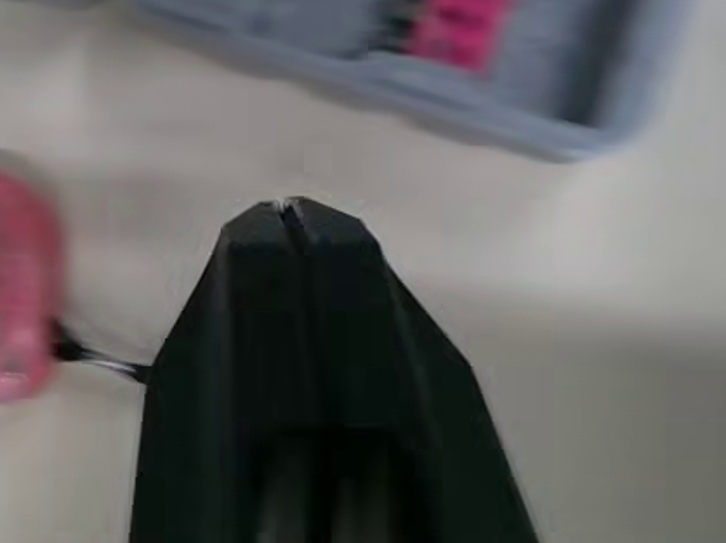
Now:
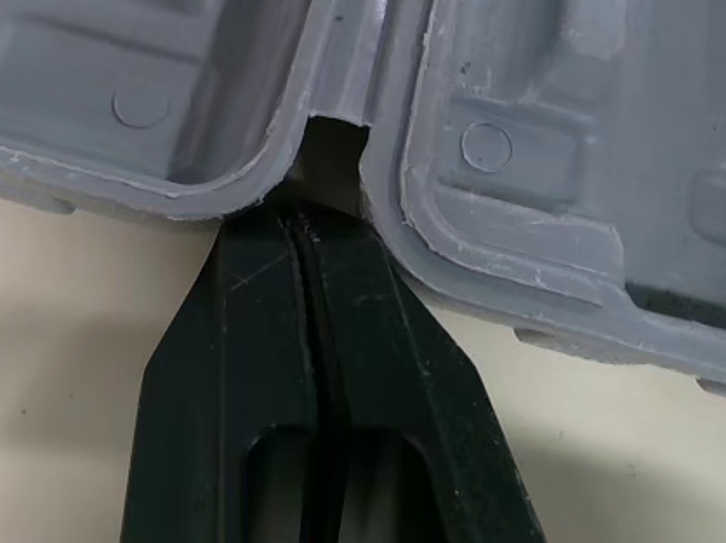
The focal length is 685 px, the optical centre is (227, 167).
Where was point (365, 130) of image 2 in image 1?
moved
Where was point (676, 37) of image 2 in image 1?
out of view
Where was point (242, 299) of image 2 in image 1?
on the gripper
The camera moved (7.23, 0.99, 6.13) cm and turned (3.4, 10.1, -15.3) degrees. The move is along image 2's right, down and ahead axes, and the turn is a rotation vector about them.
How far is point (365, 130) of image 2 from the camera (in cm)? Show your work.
Match in image 1: it moved, so can't triangulate
Depth by eye ~ 8.5 cm
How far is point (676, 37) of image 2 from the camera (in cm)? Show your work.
Match in image 1: out of view, so can't triangulate
Depth by eye ~ 10.8 cm
